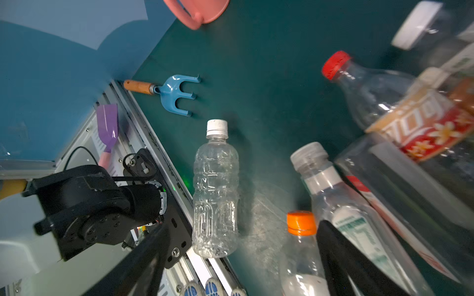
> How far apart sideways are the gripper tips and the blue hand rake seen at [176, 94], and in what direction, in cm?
11.8 cm left
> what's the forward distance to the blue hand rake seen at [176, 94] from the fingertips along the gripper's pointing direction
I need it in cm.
26.4 cm
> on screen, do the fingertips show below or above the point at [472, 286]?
above
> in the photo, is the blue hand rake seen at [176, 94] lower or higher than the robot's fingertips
higher
